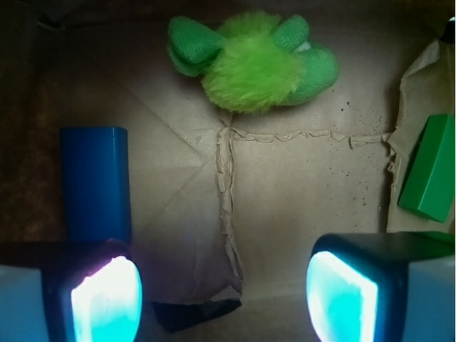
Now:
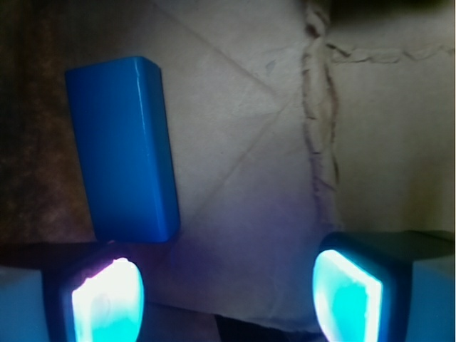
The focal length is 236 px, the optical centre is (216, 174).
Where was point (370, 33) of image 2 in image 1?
[256, 124]
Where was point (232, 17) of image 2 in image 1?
[177, 106]
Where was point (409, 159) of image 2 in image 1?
[277, 198]
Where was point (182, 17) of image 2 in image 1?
[145, 100]
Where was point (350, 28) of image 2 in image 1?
[245, 121]
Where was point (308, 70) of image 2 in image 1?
[219, 144]
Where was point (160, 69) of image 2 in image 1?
[127, 131]
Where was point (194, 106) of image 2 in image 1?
[148, 157]
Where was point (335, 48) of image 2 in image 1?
[236, 132]
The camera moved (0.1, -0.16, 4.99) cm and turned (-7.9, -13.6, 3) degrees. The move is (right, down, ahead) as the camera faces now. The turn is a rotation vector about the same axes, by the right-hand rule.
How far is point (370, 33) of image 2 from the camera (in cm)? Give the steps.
Match in image 1: (256, 124)
Lens distortion: too large to triangulate
Depth ≈ 7.4 cm
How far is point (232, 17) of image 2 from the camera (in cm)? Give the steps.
Match in image 1: (177, 106)
Lens distortion: too large to triangulate
Depth ≈ 8.1 cm
